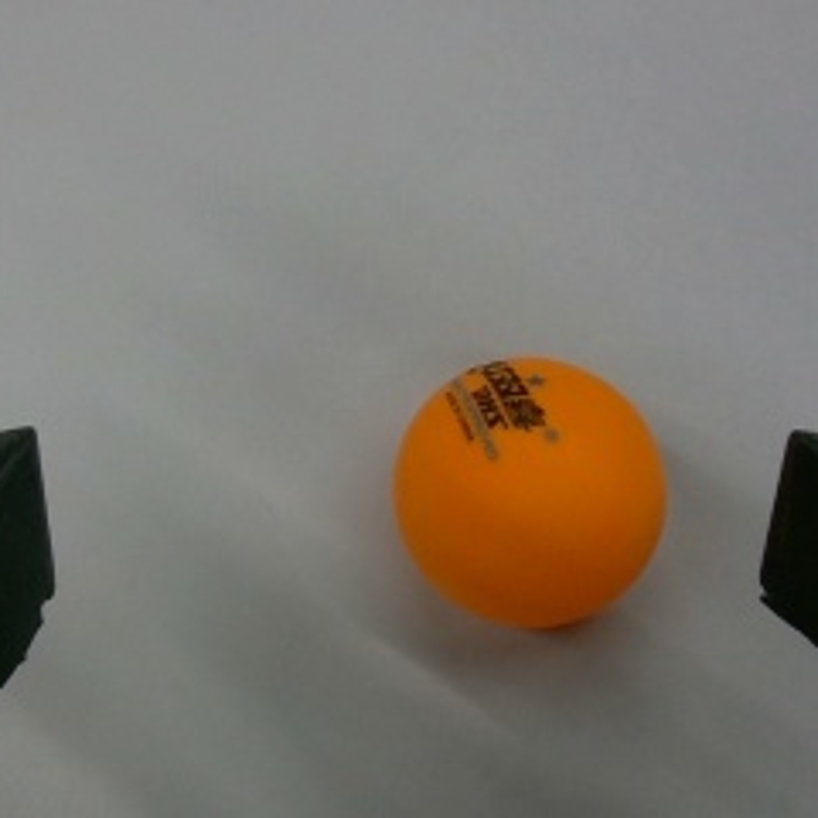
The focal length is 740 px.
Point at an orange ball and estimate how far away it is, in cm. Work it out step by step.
Location: (533, 492)
Opposite edges: (407, 431), (654, 554)
Apparent span = √((654 - 407)² + (554 - 431)²) = 276 px
True span ≈ 3.8 cm
Distance from the camera = focal length × true span / apparent span = 740 × 3.8 / 276 = 10.2 cm
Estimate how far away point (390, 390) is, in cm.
14.3
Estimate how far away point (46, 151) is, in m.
0.167
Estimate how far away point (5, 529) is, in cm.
7.5
